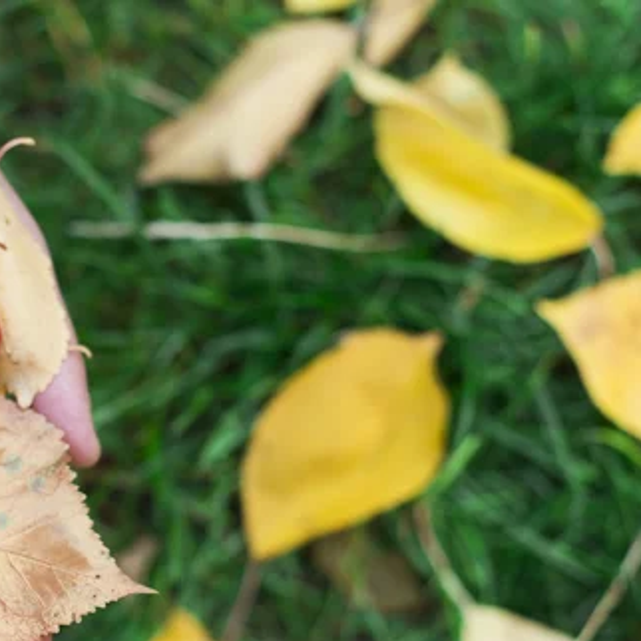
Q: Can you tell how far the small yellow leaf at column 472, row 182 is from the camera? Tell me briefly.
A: 41.8 cm, roughly.
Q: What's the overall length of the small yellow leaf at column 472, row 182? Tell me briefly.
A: 7.3 cm end to end.
